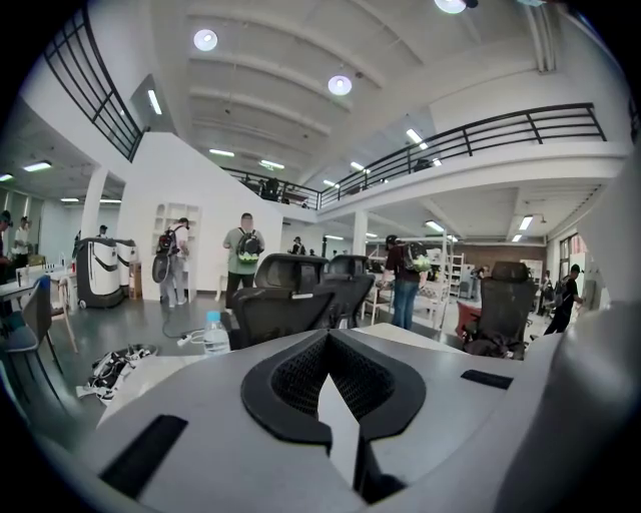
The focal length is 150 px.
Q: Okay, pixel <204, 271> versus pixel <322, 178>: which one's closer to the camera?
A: pixel <204, 271>
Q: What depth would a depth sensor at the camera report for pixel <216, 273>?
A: about 281 cm
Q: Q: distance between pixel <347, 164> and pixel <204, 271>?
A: about 581 cm
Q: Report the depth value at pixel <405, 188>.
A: about 259 cm
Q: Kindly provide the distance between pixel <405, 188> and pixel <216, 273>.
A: about 419 cm
